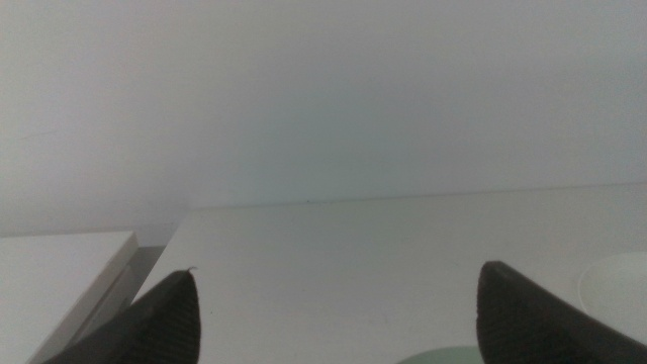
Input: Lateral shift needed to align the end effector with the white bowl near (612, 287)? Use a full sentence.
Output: The off-center distance of the white bowl near (612, 287) from the gripper centerline is 263 millimeters to the right.
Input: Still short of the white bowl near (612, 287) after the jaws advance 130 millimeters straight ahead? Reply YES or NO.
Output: YES.
